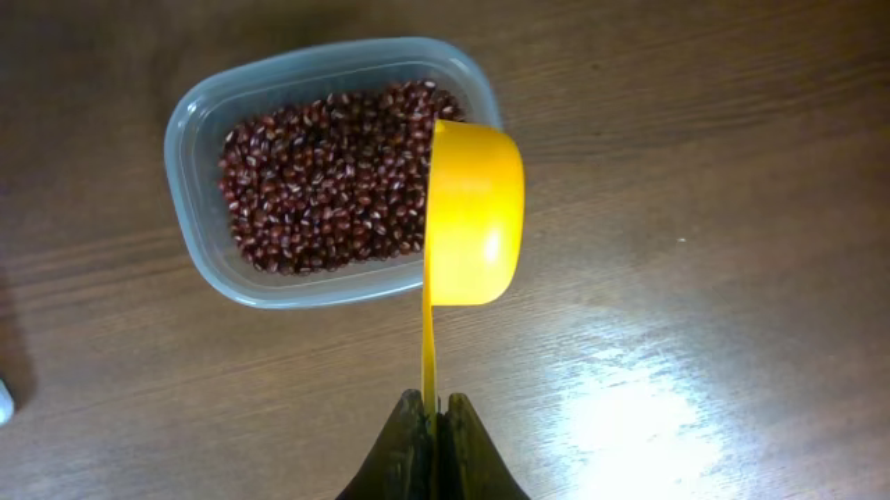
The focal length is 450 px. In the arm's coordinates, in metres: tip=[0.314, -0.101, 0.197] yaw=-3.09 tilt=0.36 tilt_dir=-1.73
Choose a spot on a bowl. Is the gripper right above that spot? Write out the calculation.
Bowl: at (295, 77)
Going straight down, the gripper lands at: (418, 277)
Error right in the image ≈ -0.060 m
Error up in the image ≈ 0.106 m
Image right, in the arm's axes = (cos(yaw), sin(yaw)) = (cos(-3.09), sin(-3.09)) = (-0.999, -0.052)
Image up, in the arm's axes = (-sin(yaw), cos(yaw)) = (0.052, -0.999)
Move = error right × image right + error up × image up = -0.060 × (-0.999, -0.052) + 0.106 × (0.052, -0.999) = (0.065, -0.103) m
Goal = tip + move = (0.314, -0.101) + (0.065, -0.103) = (0.379, -0.204) m
Distance to move = √(0.065² + (-0.103)²) = 0.122 m
Lined up (within 0.02 m)? 0.122 ≥ 0.02, so no
